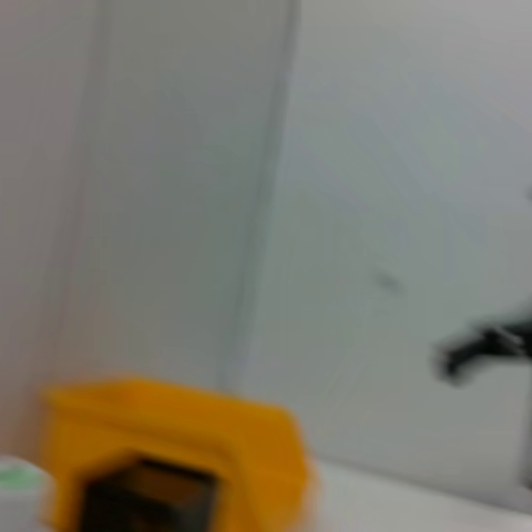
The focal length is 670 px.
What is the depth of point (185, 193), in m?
0.774
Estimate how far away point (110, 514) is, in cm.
40.5
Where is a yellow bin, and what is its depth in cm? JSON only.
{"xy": [238, 451], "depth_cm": 51.4}
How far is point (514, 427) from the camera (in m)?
0.831
